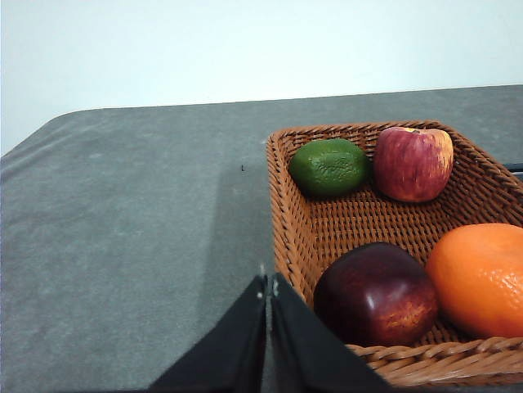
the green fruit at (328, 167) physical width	7.3 cm
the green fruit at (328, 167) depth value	35.3 cm
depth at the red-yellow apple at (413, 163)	33.0 cm
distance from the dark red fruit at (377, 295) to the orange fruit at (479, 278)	6.1 cm
